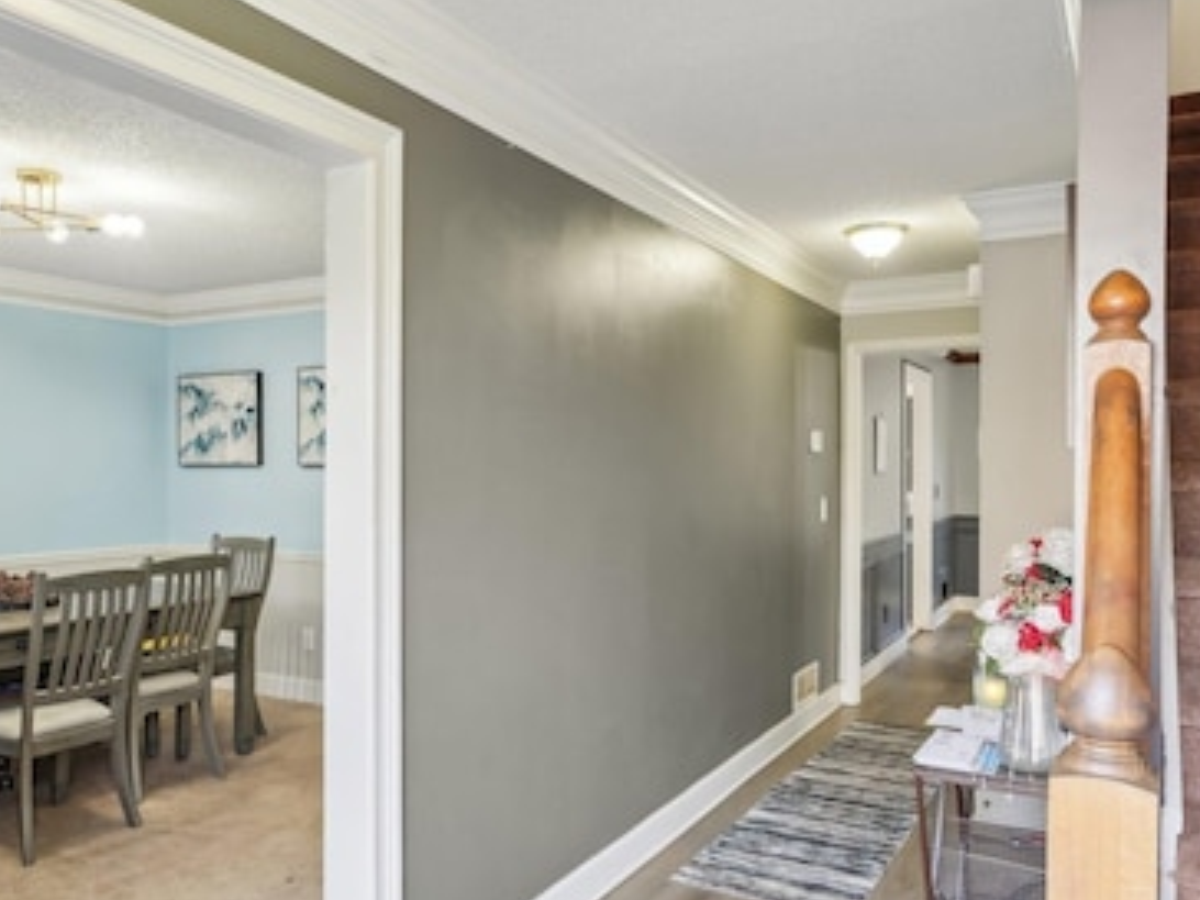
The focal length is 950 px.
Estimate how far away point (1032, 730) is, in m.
1.979
